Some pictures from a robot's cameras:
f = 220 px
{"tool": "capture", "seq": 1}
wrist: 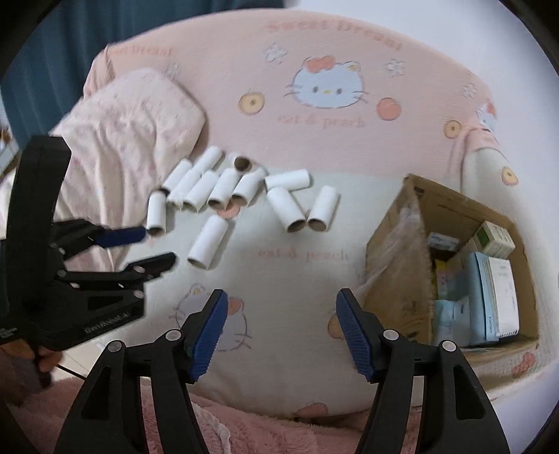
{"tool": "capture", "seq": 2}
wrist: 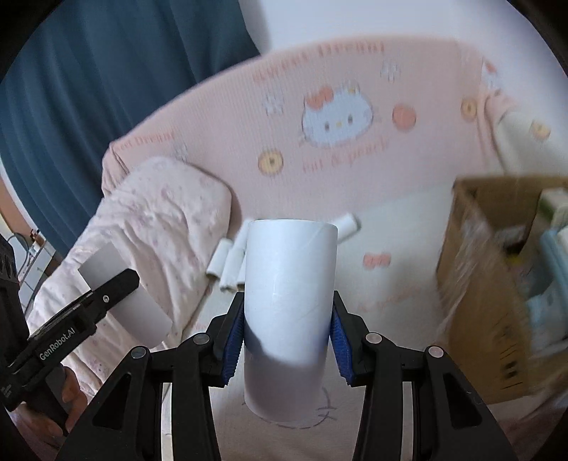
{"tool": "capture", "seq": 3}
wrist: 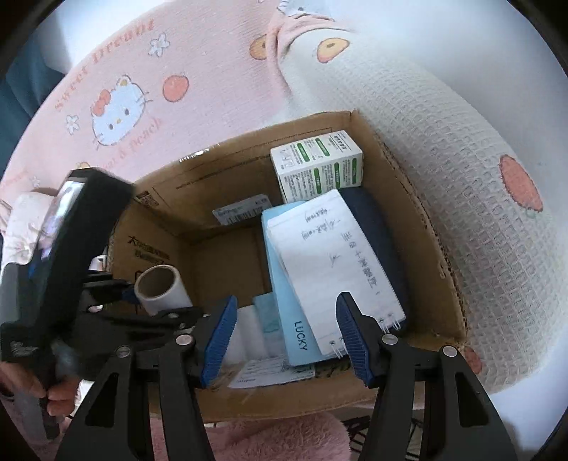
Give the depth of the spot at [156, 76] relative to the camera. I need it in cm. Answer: About 33.1 centimeters from the camera.
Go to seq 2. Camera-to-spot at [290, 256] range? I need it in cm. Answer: Somewhere near 9.6 centimeters.
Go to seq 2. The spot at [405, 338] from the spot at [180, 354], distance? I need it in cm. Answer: They're about 28.8 centimeters apart.
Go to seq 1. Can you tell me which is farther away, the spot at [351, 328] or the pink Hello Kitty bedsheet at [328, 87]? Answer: The pink Hello Kitty bedsheet at [328, 87] is farther.
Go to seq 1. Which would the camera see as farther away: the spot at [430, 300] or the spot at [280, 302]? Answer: The farther one is the spot at [280, 302].
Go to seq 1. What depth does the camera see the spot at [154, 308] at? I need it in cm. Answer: Somewhere near 30.6 centimeters.
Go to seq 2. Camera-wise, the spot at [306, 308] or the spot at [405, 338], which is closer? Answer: The spot at [306, 308], I think.
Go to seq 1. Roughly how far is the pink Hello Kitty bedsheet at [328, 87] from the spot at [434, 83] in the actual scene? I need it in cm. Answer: It comes to 30.0 centimeters.
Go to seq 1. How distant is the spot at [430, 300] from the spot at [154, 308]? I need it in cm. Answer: It's about 39.1 centimeters.
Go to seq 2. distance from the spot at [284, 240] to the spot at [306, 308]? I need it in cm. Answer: They're about 3.2 centimeters apart.
